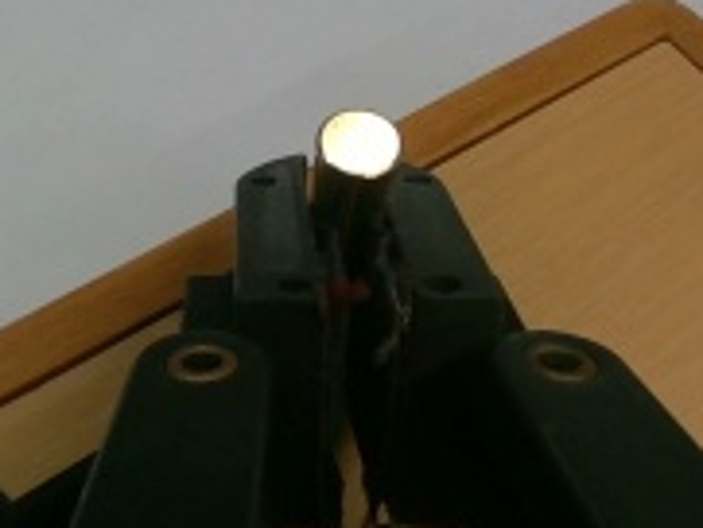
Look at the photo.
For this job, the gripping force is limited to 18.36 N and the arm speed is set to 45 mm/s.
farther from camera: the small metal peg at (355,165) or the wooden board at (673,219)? wooden board
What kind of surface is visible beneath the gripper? A light brown wooden surface with a darker wooden border is visible beneath the gripper.
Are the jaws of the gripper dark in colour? Yes, they are dark.
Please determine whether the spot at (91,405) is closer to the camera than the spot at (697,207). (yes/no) Yes.
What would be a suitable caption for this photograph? Gripper holding a shiny cylindrical peg
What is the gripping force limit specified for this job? 18.36 N
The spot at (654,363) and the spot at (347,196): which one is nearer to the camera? spot at (347,196)
